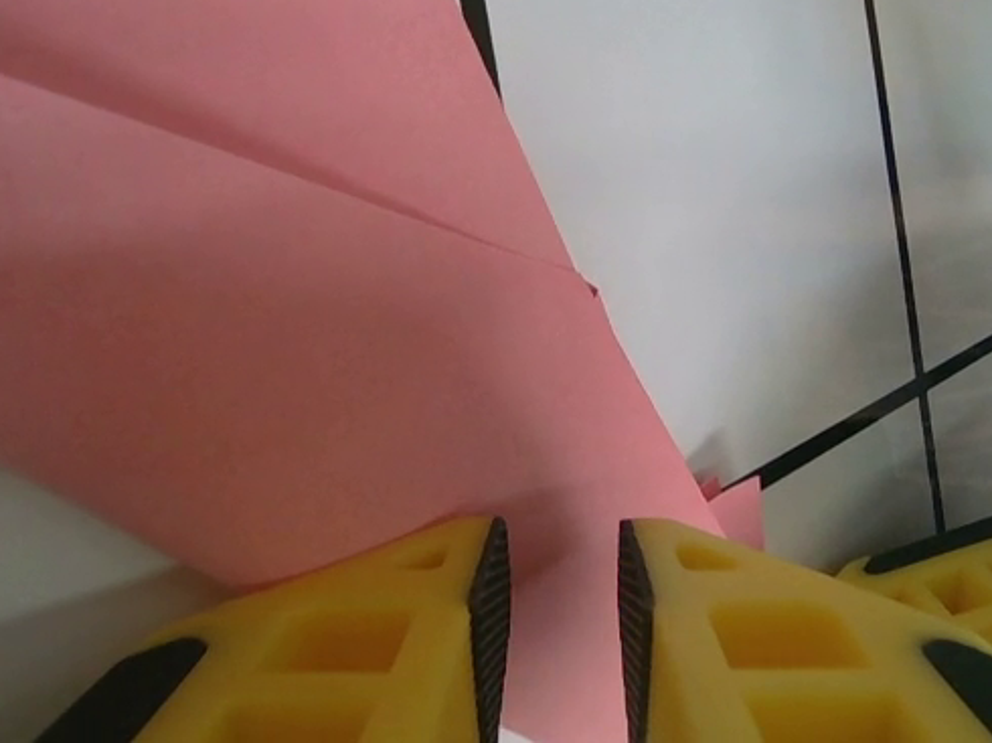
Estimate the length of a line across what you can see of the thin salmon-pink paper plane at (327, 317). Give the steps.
Physical size: about 6.4 cm
Endpoints: (21, 470), (545, 210)
Apparent size = sqrt((545 - 21)^2 + (470 - 210)^2) = 585 px
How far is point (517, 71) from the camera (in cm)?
10.6
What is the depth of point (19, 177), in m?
0.069
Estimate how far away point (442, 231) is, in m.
0.093
